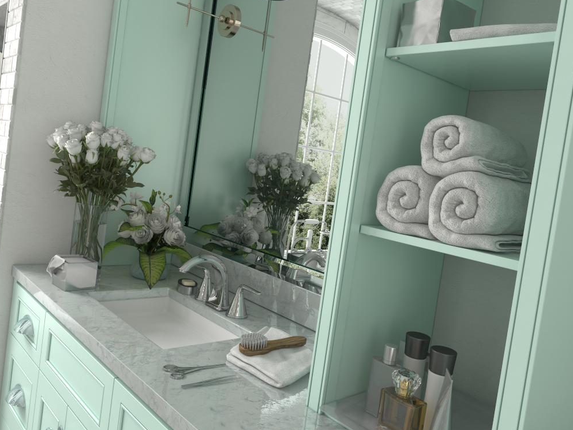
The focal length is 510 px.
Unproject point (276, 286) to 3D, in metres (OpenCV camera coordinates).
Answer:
(-0.04, 0.28, 1.99)

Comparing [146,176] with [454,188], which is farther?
[146,176]

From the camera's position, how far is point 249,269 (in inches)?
83.6

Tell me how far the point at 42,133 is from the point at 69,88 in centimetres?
22

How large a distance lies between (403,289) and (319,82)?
0.88m

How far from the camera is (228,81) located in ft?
7.61

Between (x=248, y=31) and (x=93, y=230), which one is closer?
(x=93, y=230)

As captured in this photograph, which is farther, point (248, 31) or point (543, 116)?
point (248, 31)

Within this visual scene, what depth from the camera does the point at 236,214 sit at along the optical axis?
2231mm

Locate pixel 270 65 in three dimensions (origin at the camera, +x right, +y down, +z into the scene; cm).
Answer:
(-7, -62, 210)

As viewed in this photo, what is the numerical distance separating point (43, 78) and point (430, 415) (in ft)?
6.36

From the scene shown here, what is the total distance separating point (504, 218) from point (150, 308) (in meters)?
1.53

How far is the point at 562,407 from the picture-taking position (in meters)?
0.99

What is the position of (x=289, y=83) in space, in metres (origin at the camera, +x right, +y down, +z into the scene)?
(0.01, -0.52, 2.01)

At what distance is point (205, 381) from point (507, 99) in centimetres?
108

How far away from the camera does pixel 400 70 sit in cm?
122

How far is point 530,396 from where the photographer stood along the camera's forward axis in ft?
2.87

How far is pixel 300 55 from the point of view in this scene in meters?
1.97

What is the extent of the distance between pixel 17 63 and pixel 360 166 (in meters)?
1.61

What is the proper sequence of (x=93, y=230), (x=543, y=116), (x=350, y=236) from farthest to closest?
(x=93, y=230) > (x=350, y=236) > (x=543, y=116)

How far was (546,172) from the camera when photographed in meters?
0.85

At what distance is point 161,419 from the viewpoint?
1222mm

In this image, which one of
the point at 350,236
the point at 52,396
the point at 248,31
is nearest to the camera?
the point at 350,236
